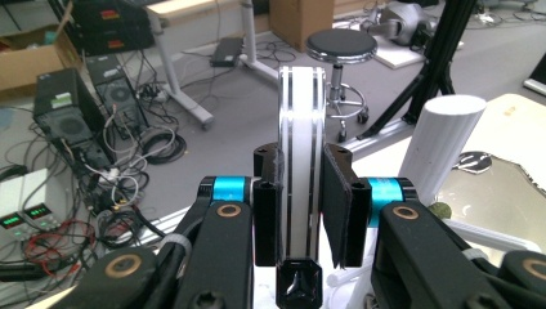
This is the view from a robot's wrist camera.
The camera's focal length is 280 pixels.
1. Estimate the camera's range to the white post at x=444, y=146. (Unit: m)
0.113 m.
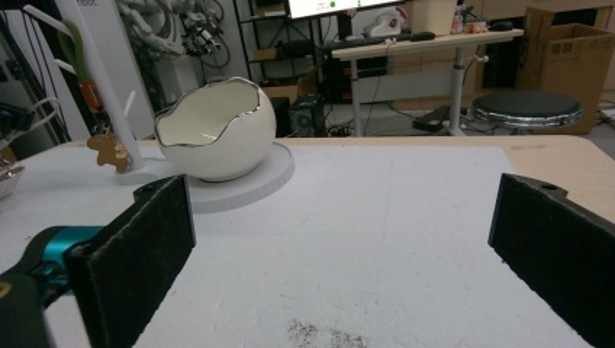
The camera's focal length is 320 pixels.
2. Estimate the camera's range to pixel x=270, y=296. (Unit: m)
0.224 m.
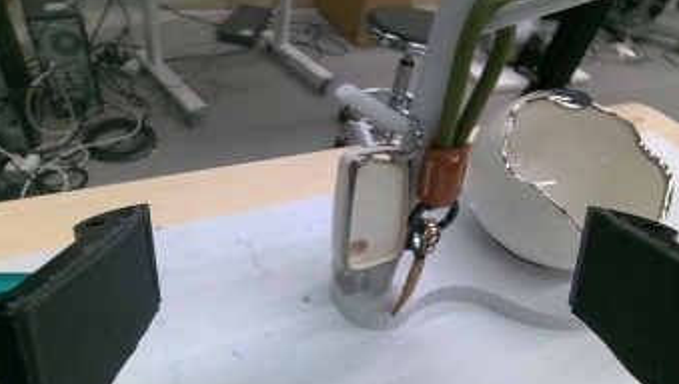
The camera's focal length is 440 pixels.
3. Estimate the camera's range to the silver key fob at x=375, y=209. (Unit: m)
0.215 m.
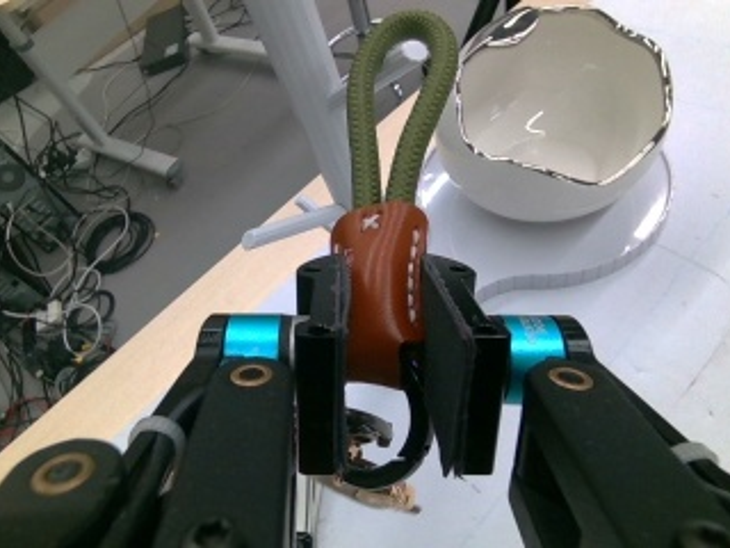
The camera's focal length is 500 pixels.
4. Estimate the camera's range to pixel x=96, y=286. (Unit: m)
1.343 m.
